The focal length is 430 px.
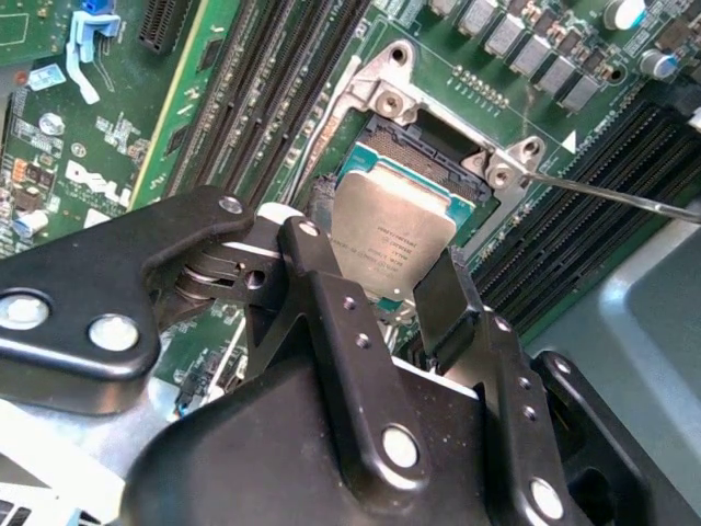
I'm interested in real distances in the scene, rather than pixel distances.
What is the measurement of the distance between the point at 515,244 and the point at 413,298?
0.150ft

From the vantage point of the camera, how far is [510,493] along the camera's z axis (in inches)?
2.57

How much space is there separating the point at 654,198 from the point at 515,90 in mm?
67

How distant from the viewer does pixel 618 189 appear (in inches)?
6.12

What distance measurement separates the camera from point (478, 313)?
0.123m

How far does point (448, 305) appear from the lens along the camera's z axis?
0.438 feet

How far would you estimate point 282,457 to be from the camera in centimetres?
5.7

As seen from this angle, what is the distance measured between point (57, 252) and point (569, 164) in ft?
0.504

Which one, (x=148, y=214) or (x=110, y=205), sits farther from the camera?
(x=110, y=205)

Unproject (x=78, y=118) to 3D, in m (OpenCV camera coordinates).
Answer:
(-0.096, -0.050, 0.152)

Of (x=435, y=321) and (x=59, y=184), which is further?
(x=59, y=184)

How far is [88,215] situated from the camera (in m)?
0.172

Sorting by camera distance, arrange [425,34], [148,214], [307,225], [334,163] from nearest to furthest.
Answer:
[148,214] < [307,225] < [425,34] < [334,163]

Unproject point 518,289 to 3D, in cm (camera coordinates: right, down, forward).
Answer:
(7.0, 1.2, 17.9)

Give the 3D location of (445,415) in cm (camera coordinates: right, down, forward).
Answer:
(1.8, 2.9, 8.1)

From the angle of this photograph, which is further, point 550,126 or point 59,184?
point 59,184

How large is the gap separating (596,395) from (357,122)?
108 mm

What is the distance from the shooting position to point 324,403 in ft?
0.224

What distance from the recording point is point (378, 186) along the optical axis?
0.452ft

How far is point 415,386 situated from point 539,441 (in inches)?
0.95

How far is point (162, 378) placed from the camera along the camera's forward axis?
0.223 m

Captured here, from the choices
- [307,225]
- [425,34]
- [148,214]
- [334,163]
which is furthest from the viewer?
[334,163]

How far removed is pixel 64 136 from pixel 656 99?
199 mm
